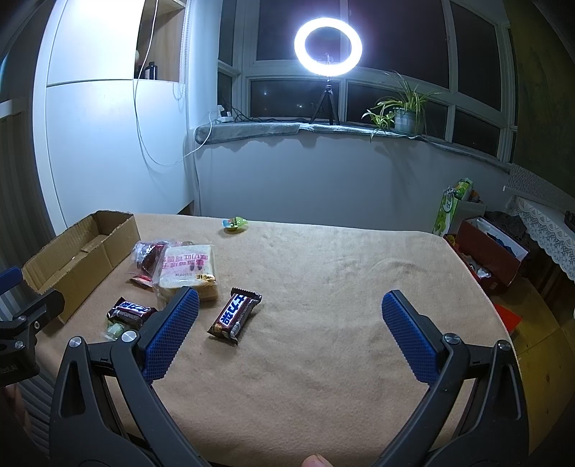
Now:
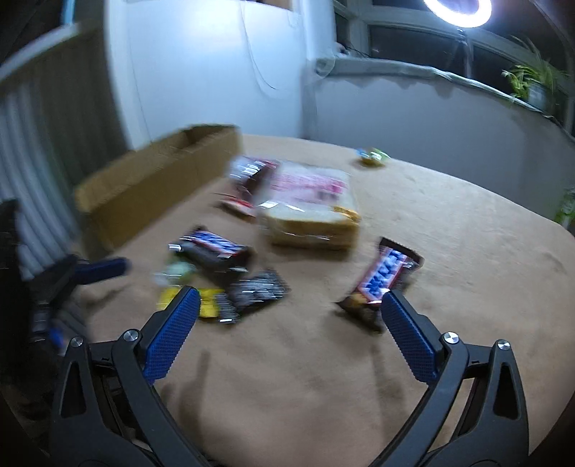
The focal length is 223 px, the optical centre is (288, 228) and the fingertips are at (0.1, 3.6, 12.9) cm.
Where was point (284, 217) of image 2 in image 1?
[169, 286]
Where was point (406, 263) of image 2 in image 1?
[247, 301]
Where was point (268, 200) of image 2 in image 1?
[158, 276]
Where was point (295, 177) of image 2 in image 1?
[174, 257]
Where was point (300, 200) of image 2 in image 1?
[178, 274]
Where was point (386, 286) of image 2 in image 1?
[232, 317]
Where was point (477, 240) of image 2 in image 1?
[315, 272]
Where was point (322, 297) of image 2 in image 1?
[201, 330]
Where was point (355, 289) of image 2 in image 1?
[215, 322]
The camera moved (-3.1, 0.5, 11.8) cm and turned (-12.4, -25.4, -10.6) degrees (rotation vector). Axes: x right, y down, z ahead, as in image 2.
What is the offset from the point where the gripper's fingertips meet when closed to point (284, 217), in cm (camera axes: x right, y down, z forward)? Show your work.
Match in image 1: (169, 286)
Lens distortion: too large to triangulate
Depth ~ 17.7 cm
Right of the camera = (x - centre x) * depth / focal length = (284 - 288) * 17.7 / 223 = -0.3 cm
Down from the camera = (y - centre y) * depth / focal length = (217 - 228) * 17.7 / 223 = -0.9 cm
From the fingertips = (right, down, depth) - fingertips = (-0.3, -0.9, 17.7) - (0.1, 3.6, 12.9) = (-0.4, -4.5, 4.8) cm
Between the fingers? no
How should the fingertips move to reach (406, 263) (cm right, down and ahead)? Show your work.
Match in image 1: (247, 301)
Lens distortion: too large to triangulate
Depth ~ 14.7 cm
Right of the camera ~ 8.8 cm
Down from the camera ~ 2.6 cm
From the fingertips = (right, down, depth) - fingertips = (8.8, 2.6, 14.7) - (0.1, 3.6, 12.9) = (8.7, -1.0, 1.8) cm
Between the fingers? no
